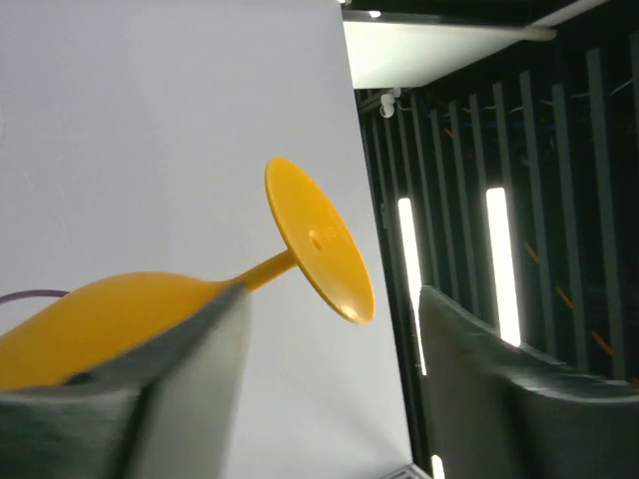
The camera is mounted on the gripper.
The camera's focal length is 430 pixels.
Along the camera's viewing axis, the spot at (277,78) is eighty-one centimetres out.
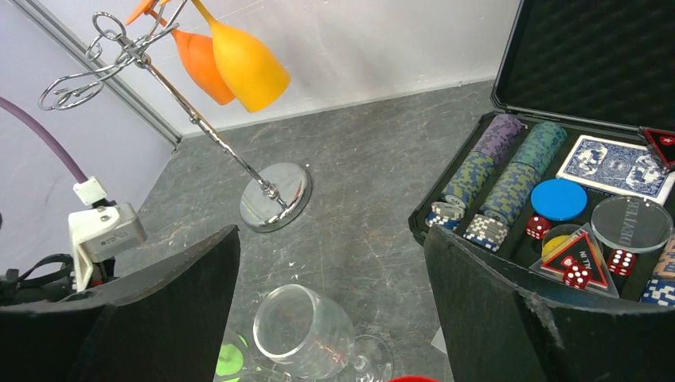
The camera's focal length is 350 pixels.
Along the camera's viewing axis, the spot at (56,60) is seventy-six centimetres out.
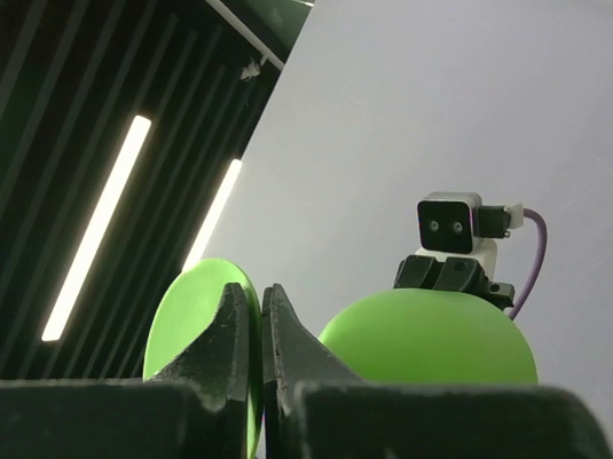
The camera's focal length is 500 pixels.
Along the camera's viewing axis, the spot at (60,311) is two hundred twenty-nine centimetres out.
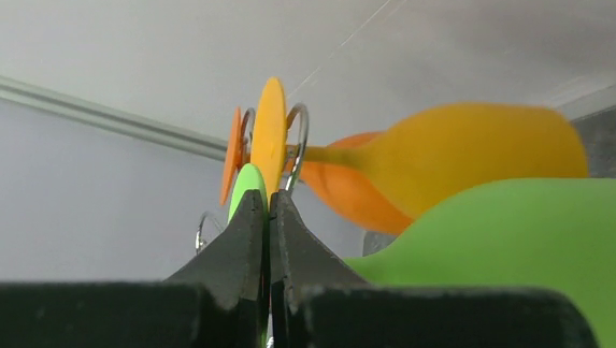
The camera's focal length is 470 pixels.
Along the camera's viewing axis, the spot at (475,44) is forty-five centimetres out.
